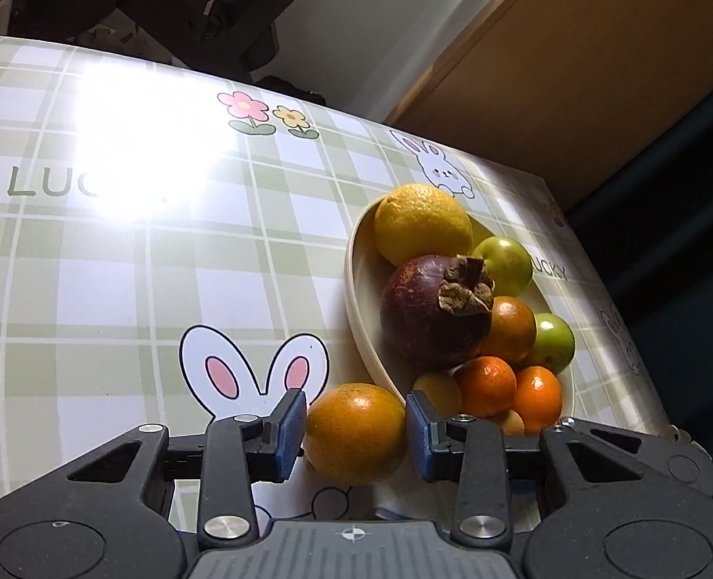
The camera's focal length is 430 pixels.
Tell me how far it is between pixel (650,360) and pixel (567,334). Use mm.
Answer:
361 mm
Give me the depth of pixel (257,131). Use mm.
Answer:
277 mm
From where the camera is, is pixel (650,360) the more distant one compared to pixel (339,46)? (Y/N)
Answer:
N
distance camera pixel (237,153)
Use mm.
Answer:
253 mm
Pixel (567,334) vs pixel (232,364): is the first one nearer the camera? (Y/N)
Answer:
N
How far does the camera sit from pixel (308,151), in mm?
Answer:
296 mm
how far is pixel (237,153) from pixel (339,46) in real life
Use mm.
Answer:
1017 mm
